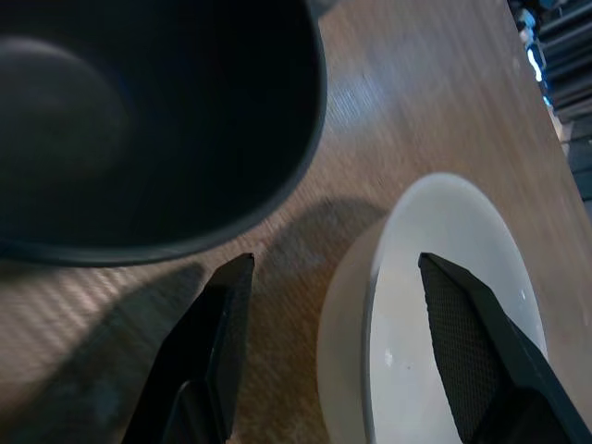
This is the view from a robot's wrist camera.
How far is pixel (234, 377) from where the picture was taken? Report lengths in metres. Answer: 0.081 m.
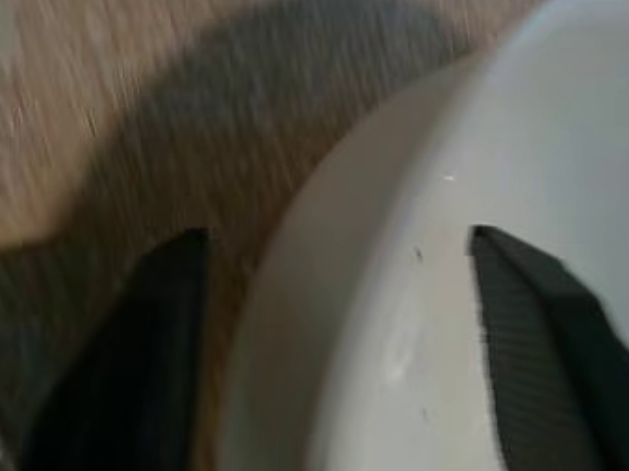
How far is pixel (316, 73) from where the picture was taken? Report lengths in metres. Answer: 0.139 m.
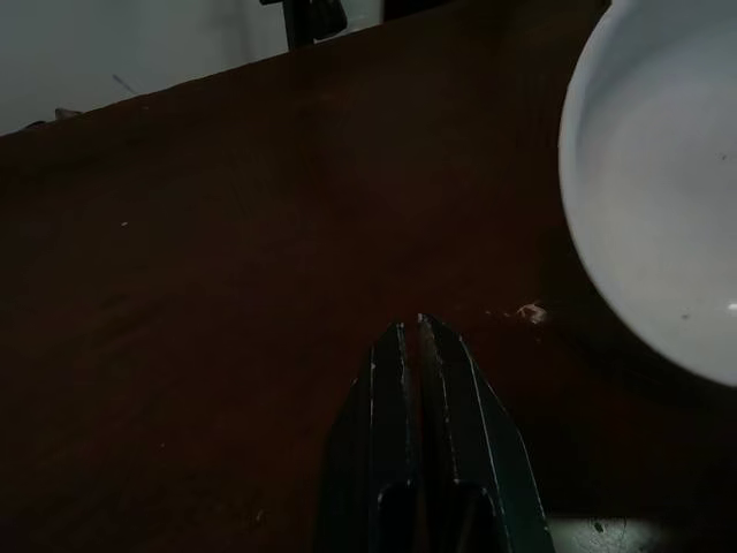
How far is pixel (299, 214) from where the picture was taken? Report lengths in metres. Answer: 0.259 m.
